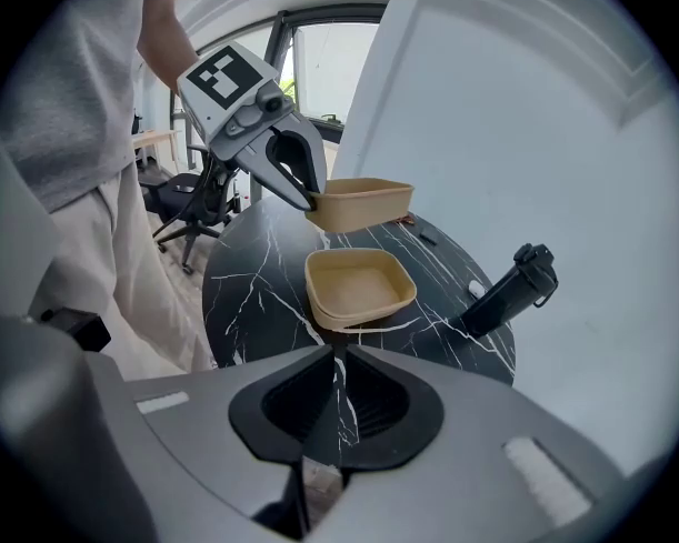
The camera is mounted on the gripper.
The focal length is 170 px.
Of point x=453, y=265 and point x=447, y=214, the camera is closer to point x=453, y=265.
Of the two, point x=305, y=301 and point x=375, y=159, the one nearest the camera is point x=305, y=301.
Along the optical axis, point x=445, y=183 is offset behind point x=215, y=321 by 35.8cm.
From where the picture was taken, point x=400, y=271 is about 28.7cm away.
